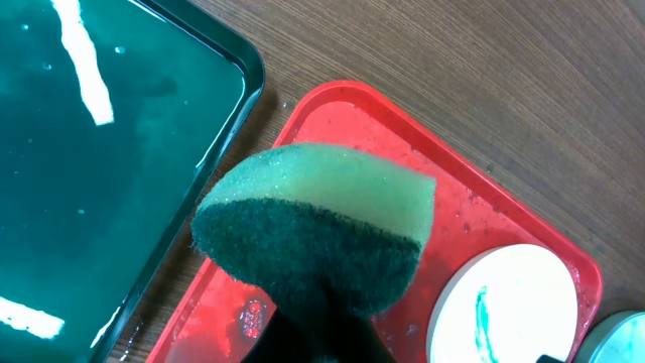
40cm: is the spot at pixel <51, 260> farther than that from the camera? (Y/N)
N.
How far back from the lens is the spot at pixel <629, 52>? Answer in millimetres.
365mm.
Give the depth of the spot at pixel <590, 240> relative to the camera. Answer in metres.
0.377m.
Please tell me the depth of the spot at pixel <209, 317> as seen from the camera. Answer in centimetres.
25.2cm.
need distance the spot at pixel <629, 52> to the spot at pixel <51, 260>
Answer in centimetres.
58.0cm.
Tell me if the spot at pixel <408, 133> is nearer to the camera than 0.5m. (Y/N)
Y.
